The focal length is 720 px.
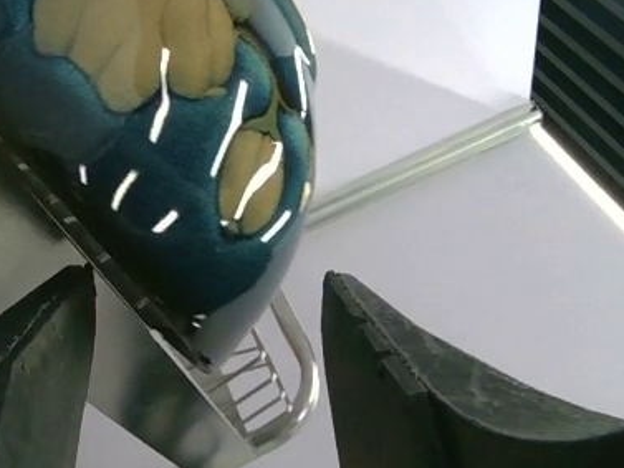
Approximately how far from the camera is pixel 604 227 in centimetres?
103.2

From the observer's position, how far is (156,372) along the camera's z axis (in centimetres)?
20.8

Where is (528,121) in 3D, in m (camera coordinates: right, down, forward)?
(0.321, -0.171, 1.120)

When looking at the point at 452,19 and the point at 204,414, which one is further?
the point at 452,19

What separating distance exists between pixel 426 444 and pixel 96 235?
0.060 metres

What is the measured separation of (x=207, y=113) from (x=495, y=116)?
1.061 meters

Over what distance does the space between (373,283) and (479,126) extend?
0.299 meters

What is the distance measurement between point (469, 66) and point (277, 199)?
94.9 cm

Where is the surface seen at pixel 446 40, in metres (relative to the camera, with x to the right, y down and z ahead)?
(0.175, -0.258, 0.972)

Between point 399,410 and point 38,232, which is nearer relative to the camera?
point 399,410

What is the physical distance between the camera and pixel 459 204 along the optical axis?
1.076 m

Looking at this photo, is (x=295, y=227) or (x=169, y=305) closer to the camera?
(x=169, y=305)

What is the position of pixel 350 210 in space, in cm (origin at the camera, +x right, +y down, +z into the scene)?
(5.3, -3.6, 109.2)

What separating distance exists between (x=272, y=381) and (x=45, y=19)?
0.980ft

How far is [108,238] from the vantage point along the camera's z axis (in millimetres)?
111

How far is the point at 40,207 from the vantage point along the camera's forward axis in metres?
0.117

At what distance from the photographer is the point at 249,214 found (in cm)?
12.6

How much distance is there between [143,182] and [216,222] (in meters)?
0.015

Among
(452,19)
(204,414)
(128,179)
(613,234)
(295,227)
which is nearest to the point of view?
(128,179)

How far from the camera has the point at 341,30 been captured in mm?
882

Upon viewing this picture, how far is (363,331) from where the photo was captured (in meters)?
0.110

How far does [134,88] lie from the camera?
0.108m

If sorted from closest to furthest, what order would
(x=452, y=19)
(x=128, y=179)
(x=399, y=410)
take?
1. (x=399, y=410)
2. (x=128, y=179)
3. (x=452, y=19)
